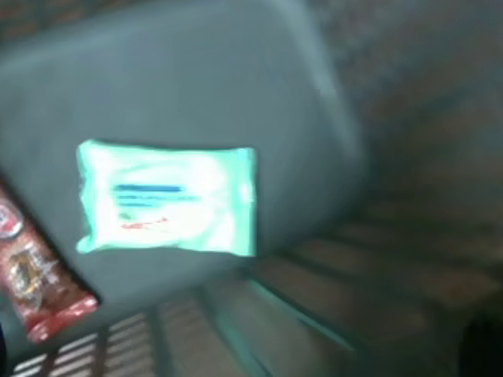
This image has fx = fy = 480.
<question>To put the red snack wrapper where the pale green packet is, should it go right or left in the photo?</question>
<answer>right</answer>
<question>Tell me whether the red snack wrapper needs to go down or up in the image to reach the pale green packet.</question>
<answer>up</answer>
